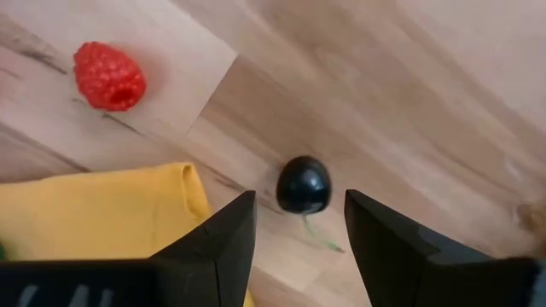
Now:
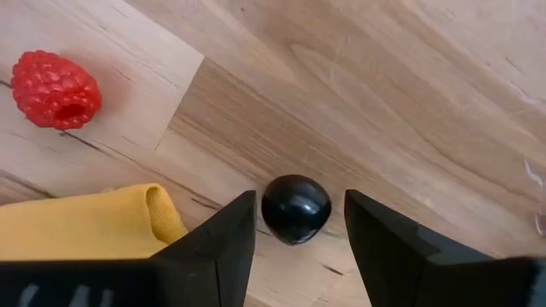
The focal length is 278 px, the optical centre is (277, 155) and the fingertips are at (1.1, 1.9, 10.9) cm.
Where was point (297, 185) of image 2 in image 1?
[306, 166]
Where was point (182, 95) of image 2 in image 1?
[215, 86]
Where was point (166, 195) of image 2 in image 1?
[196, 174]
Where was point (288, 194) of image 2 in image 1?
[299, 174]
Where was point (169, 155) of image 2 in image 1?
[198, 138]
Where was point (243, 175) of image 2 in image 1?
[261, 158]
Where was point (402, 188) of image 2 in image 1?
[400, 175]
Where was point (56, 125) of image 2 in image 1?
[109, 107]
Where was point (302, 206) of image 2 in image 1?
[312, 185]
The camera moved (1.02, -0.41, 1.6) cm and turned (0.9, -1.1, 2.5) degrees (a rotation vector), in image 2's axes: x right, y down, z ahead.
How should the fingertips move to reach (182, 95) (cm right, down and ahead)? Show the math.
In image 1: (215, 86)
Lens distortion: small
Without the rotation = (215, 86) rotated by (-0.9, 1.1, -2.5) degrees = (218, 94)
Disparity in x = 218 - 182 = 36 px
Pixels from centre = 218 - 277 = -59 px
Depth = (focal length * move right - pixels from centre * move ahead) / disparity = (278 * 1.02 - (-59) * 1.6) / 36 = (283.56 - (-94.4)) / 36 = 377.96 / 36 = 10.5 cm
Right of the camera = (x - centre x) * depth / focal length = (182 - 277) * 10.5 / 278 = -3.6 cm
Down from the camera = (y - centre y) * depth / focal length = (95 - 155) * 10.5 / 278 = -2.3 cm
Offset = (right, down, depth) - fingertips = (-3.6, -2.3, 10.5) - (1.1, 1.9, 10.9) = (-4.7, -4.2, -0.4) cm
Is that point where the fingertips would close? no
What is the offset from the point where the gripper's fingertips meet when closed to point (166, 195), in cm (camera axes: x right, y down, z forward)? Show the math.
In image 1: (196, 174)
Lens distortion: small
Without the rotation = (196, 174) rotated by (-0.9, 1.1, -2.5) degrees = (203, 182)
Disparity in x = 203 - 166 = 37 px
Pixels from centre = 203 - 277 = -74 px
Depth = (focal length * move right - pixels from centre * move ahead) / disparity = (278 * 1.02 - (-74) * 1.6) / 37 = (283.56 - (-118.4)) / 37 = 401.96 / 37 = 10.9 cm
Right of the camera = (x - centre x) * depth / focal length = (166 - 277) * 10.9 / 278 = -4.4 cm
Down from the camera = (y - centre y) * depth / focal length = (195 - 155) * 10.9 / 278 = 1.6 cm
Offset = (right, down, depth) - fingertips = (-4.4, 1.6, 10.9) - (1.1, 1.9, 10.9) = (-5.5, -0.3, 0.0) cm
Is that point where the fingertips would close? no
